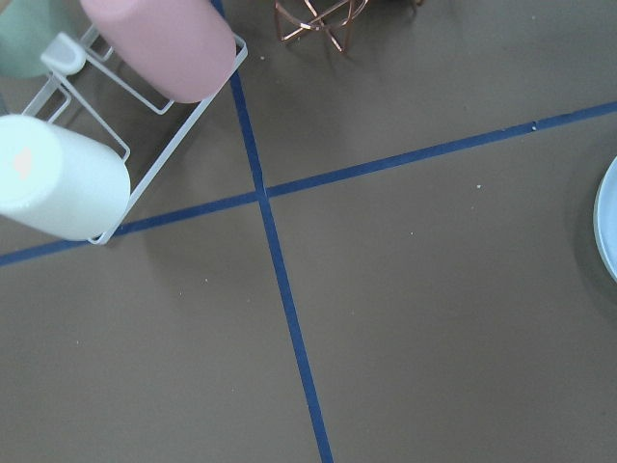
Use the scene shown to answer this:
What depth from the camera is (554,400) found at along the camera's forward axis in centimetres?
40.1

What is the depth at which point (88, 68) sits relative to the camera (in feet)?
1.410

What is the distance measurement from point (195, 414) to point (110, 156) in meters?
0.233

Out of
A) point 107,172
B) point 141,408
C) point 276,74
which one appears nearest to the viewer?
point 107,172

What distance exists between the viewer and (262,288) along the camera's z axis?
0.411 meters

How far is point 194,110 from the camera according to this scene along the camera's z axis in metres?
0.420

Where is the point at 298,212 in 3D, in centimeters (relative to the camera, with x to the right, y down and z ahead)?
(-1.0, -2.0, 41.8)

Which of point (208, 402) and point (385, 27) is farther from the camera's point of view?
point (385, 27)

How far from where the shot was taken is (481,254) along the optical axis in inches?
16.31

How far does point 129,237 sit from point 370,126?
0.248 meters

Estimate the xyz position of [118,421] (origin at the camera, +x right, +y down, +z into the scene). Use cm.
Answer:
(-17.0, 16.6, 39.8)

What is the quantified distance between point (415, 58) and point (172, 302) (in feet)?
1.068

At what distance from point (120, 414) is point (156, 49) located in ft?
1.010

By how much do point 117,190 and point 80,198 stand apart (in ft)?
0.120

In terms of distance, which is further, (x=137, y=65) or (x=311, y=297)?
(x=311, y=297)

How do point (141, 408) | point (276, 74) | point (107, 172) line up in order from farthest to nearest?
point (276, 74), point (141, 408), point (107, 172)

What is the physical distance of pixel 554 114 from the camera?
0.427m

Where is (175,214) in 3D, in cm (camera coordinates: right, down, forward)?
(-12.4, -1.8, 41.7)

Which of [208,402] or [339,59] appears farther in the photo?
[339,59]

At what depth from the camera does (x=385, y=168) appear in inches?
16.62

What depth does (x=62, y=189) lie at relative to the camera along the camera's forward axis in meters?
0.266

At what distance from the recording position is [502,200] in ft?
1.375

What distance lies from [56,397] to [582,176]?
524mm
